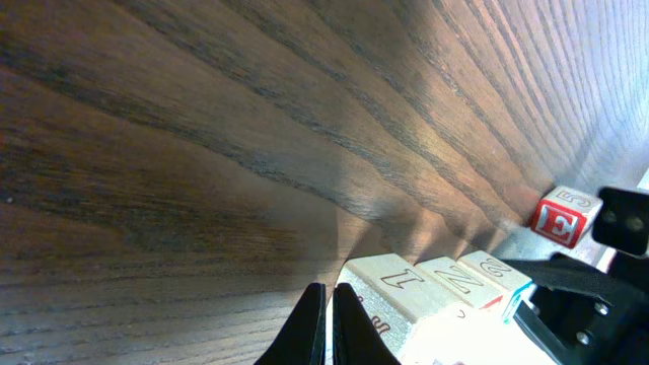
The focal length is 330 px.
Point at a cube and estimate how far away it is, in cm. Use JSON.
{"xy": [569, 208], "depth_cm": 22.4}
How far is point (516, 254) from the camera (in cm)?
26.5
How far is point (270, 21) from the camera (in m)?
0.064
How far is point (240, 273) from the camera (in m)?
0.086
